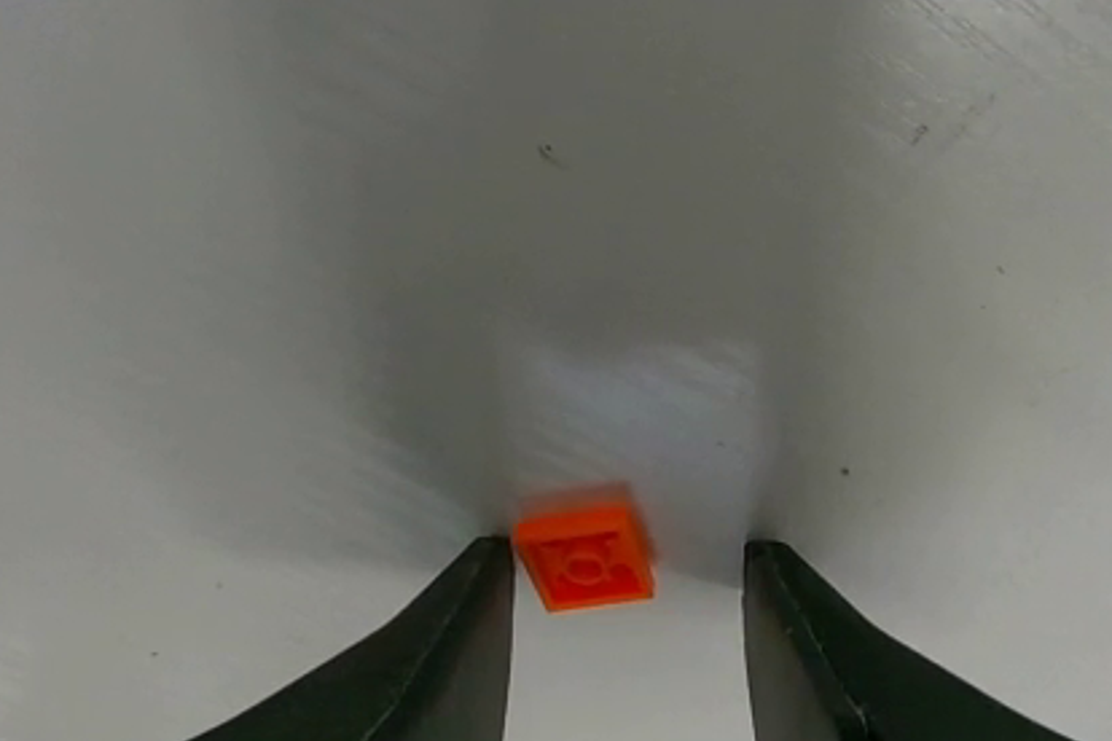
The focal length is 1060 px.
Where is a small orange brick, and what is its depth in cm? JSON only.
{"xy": [586, 557], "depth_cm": 14.4}
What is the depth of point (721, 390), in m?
0.128
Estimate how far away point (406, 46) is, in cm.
10.2
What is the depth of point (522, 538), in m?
0.144
